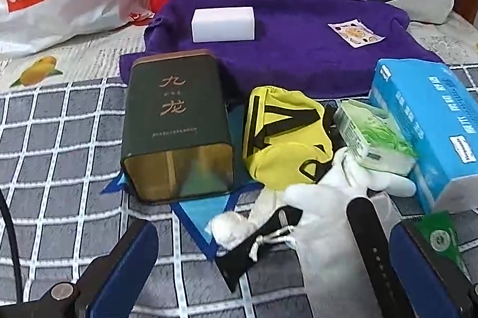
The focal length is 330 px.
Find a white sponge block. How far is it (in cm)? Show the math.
Position in the image: (210, 22)
Edges: (191, 26), (254, 23)
Apparent size = √((254 − 191)² + (26 − 23)²) = 63 px
Real size ≈ 8.1 cm
Depth = focal length × real size / apparent size = 330 × 8.1 / 63 = 42.4 cm
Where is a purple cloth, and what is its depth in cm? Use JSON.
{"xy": [295, 51], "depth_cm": 40.3}
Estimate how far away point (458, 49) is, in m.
0.469
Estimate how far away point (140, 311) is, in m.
0.173
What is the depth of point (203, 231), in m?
0.230
